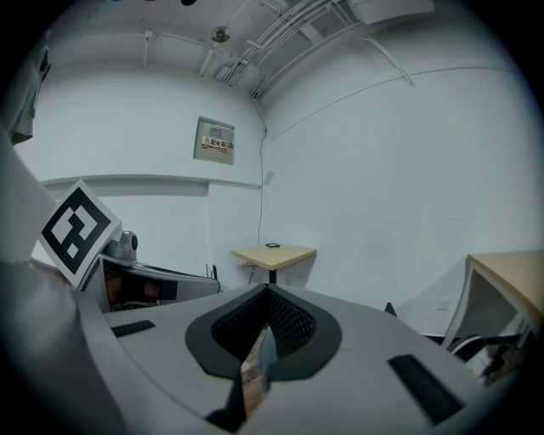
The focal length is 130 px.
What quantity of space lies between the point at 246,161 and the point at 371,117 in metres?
1.203

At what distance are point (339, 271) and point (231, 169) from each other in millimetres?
1346

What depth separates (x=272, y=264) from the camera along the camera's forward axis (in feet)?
2.405

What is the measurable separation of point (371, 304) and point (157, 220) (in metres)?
1.845

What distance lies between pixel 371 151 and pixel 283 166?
2.738 feet

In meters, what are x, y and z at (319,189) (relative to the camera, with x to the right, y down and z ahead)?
(0.398, -0.251, 1.039)

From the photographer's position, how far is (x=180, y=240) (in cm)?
100.2

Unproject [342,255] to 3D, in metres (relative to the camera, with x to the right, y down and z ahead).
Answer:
(0.547, 0.288, 0.915)

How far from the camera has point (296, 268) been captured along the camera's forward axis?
1.253 m

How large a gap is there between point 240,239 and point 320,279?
0.855 m

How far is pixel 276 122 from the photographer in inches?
52.16

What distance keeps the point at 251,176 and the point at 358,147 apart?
102.5 centimetres

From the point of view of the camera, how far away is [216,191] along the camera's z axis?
114.8cm

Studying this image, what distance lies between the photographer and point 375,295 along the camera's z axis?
70.5 cm

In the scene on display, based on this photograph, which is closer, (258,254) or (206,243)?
(258,254)

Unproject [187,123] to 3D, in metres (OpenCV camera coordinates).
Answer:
(-0.799, -0.897, 0.916)

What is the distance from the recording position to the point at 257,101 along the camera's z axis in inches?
55.18

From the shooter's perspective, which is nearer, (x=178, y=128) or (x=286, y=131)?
(x=178, y=128)

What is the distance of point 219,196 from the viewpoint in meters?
1.168

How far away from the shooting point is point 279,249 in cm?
113.5
